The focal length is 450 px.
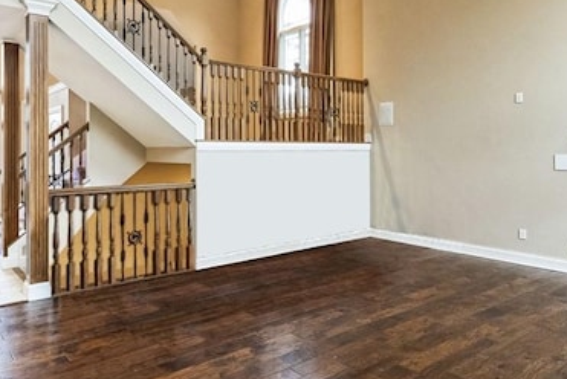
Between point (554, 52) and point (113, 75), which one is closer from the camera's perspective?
point (113, 75)

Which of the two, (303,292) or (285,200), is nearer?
(303,292)

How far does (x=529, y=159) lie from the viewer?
5.60 metres

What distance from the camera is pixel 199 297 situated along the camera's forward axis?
4.14 m

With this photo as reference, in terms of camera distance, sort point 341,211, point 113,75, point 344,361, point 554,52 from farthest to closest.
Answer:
point 341,211, point 554,52, point 113,75, point 344,361

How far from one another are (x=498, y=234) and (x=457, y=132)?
4.40ft

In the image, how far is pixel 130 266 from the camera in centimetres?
486

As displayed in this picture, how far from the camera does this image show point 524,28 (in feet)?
17.9

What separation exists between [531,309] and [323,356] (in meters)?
2.11

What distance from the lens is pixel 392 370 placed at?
9.58 ft

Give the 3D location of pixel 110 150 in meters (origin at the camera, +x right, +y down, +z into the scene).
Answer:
(-2.51, -0.57, 6.18)

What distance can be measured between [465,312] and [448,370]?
1161 millimetres

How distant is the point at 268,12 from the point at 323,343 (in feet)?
23.5

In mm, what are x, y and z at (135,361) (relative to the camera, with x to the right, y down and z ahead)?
(-946, 1074, 2831)

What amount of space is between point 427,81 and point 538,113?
1.42 meters

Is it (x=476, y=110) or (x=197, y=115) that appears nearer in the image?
(x=197, y=115)

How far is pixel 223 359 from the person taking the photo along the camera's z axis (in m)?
2.92

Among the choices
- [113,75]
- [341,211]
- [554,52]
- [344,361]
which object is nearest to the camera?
[344,361]

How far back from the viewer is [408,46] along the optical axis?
6514mm

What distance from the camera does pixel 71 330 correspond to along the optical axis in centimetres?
323

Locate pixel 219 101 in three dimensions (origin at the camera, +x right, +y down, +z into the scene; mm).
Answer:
(-789, -1067, 5272)

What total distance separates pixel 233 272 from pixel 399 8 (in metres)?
4.46

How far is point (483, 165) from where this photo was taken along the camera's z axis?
5967 millimetres
